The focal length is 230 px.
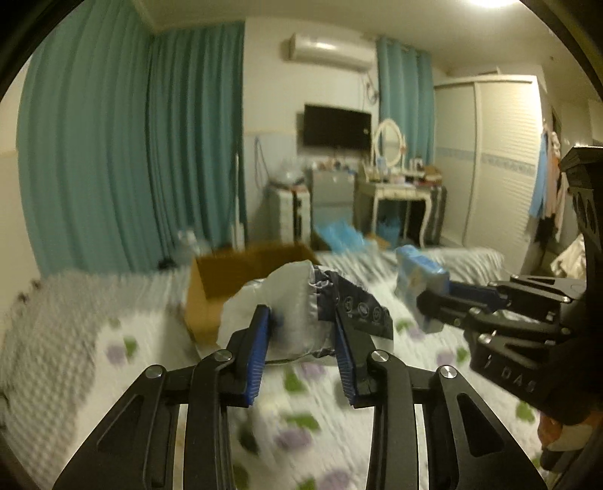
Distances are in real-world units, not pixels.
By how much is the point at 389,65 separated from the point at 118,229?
2.878 meters

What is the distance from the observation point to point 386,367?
6.9 cm

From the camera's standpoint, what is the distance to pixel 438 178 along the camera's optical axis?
203.2 centimetres

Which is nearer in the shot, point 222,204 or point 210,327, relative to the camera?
point 210,327

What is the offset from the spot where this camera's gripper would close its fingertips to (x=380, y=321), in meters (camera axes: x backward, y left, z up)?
(-0.011, -0.053, -0.010)

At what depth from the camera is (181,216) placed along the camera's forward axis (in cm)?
195.6

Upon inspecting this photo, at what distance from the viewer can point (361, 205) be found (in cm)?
218.6

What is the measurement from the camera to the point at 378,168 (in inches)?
83.39

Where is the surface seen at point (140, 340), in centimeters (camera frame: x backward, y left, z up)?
(-31.0, 27.1, -14.8)

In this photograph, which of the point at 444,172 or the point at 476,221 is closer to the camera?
the point at 476,221

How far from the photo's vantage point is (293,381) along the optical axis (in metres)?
0.302

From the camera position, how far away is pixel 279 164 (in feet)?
6.625

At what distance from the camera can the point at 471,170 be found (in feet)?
5.910

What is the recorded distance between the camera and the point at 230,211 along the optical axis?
2.091 m

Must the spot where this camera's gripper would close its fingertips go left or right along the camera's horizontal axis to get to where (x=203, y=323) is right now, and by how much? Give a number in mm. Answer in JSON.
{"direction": "left", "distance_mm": 115}

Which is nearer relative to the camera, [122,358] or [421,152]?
[122,358]

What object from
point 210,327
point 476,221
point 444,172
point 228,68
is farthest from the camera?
point 444,172

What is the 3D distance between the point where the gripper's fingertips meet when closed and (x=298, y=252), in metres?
0.326

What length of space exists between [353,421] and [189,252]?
1.490 metres

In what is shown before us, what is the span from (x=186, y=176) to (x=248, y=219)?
2.343 ft

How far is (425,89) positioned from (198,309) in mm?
3014

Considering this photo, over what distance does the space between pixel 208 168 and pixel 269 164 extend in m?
0.554

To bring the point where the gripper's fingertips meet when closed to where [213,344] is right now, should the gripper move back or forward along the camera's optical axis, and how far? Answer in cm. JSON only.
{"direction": "forward", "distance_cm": 13.1}

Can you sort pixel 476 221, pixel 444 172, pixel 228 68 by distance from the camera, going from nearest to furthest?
pixel 228 68, pixel 476 221, pixel 444 172

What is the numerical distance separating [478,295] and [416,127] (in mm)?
2660

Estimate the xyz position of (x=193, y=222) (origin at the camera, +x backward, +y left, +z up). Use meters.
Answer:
(-2.013, 0.988, 0.294)

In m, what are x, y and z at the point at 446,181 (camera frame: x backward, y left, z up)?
(-2.165, -1.679, 0.818)
